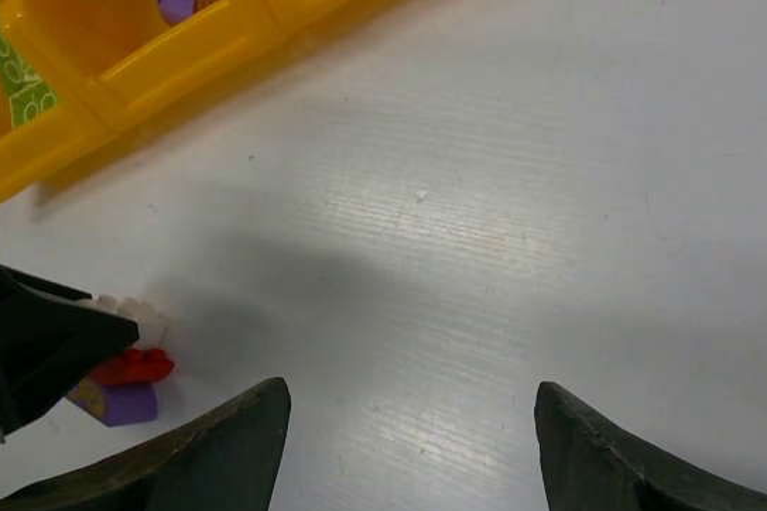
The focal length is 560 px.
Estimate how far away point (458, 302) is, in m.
0.264
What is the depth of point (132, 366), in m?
0.306
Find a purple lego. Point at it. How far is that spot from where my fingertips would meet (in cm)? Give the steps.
Where the fingertips would meet: pixel (409, 393), depth ≈ 14.9 cm
Purple lego: pixel (117, 405), depth ≈ 30.4 cm
Ahead = object depth - fingertip depth = 30.4 - 14.9 = 15.5 cm
Right of the fingertips ≈ -16.6 cm
Down from the fingertips ≈ 2.6 cm
Straight-line distance = √(ahead² + right² + down²) = √(15.5² + (-16.6)² + 2.6²) = 22.9 cm
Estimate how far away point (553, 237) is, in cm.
24.9
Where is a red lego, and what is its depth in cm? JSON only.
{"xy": [137, 366], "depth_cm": 30.9}
